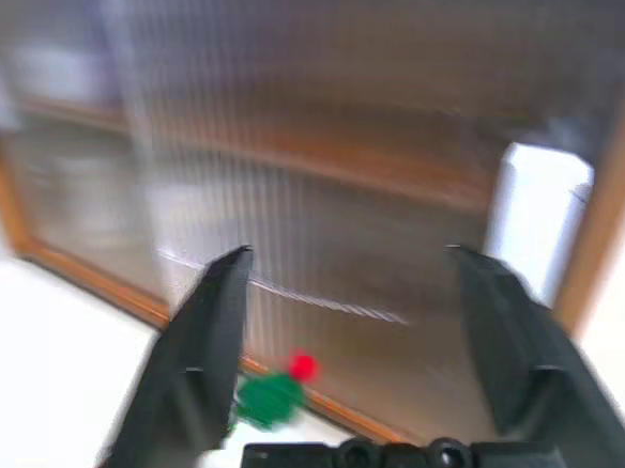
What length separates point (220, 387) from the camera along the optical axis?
79 millimetres

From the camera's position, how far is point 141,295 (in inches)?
15.03

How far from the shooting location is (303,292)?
284mm

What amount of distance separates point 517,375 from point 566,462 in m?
0.016

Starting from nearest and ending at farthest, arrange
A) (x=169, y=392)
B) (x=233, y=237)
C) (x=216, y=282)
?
(x=169, y=392)
(x=216, y=282)
(x=233, y=237)

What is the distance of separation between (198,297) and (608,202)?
0.154 m

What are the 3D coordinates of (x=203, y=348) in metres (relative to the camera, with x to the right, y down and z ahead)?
(-0.019, 0.020, 0.075)

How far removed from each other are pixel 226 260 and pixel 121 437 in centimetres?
4.5

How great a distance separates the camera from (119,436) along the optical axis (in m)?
0.063

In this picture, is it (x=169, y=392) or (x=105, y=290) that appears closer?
(x=169, y=392)

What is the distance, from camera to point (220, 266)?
97mm

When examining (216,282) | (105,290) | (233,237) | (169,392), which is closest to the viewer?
(169,392)

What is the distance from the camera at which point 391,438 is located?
283mm

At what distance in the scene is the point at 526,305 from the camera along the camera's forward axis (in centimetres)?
8.0

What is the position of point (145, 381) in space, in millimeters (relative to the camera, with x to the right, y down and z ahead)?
(-28, 25, 70)

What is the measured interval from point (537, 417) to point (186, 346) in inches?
2.54

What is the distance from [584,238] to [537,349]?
11.6cm

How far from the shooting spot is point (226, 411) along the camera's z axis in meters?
0.081

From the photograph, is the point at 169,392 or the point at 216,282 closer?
the point at 169,392

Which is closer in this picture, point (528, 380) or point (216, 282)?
point (528, 380)

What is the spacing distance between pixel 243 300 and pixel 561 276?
0.143 m

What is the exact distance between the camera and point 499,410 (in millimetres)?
80

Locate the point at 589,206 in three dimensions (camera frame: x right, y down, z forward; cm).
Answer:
(10.6, -1.0, 15.8)
